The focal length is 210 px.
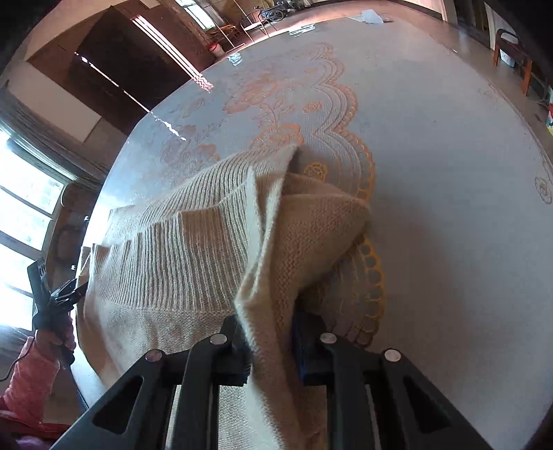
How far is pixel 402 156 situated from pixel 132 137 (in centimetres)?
81.5

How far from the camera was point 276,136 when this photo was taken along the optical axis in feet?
0.620

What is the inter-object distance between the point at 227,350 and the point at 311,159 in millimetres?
146

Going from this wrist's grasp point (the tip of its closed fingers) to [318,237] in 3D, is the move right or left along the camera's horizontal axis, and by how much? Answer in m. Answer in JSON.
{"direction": "right", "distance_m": 0.022}

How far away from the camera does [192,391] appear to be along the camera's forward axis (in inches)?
1.97

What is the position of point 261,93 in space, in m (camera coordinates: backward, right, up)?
(-0.241, -0.013, 0.206)

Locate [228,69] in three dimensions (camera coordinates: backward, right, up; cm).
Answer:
(-36.3, -9.8, 40.0)

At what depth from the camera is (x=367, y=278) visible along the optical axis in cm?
11.0

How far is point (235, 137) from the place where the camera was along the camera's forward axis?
0.224 metres

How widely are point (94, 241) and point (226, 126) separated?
17.84 inches

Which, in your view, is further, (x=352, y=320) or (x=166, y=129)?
(x=166, y=129)

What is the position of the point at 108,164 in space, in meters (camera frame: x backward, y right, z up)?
(-1.953, -2.050, 0.986)

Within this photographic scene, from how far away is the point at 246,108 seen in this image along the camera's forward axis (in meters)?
0.241

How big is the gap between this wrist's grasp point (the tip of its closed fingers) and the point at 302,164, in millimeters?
107

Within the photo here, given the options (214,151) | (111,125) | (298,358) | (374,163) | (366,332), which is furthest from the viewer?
(111,125)

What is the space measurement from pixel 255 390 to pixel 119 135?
130.31 inches

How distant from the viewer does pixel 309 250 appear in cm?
10.2

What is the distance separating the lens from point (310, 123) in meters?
0.175

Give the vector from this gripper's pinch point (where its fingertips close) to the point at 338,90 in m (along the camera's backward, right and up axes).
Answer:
(-0.046, 0.070, 0.197)

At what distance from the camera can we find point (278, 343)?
8.3cm

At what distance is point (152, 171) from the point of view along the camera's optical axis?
319 millimetres

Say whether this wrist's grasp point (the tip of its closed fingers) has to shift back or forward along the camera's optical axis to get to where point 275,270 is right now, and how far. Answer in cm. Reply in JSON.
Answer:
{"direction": "back", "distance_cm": 3.2}

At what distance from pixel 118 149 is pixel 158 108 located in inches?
96.42

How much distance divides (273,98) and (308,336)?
0.261 m

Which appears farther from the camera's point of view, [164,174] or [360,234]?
[164,174]

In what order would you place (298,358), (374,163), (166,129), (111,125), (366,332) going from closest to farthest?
(298,358) → (366,332) → (374,163) → (166,129) → (111,125)

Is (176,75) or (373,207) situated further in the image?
(176,75)
